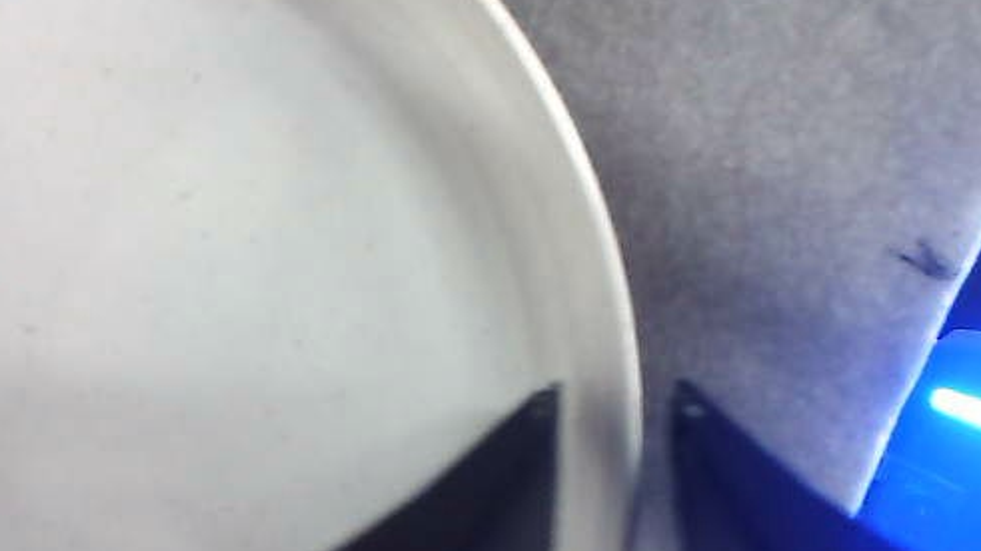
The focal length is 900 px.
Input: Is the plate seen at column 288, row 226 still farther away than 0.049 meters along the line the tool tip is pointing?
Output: No.
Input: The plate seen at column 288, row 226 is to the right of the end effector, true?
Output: No.
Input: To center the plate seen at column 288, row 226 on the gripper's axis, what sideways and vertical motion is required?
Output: Left: 0.053 meters, then up: 0.021 meters.
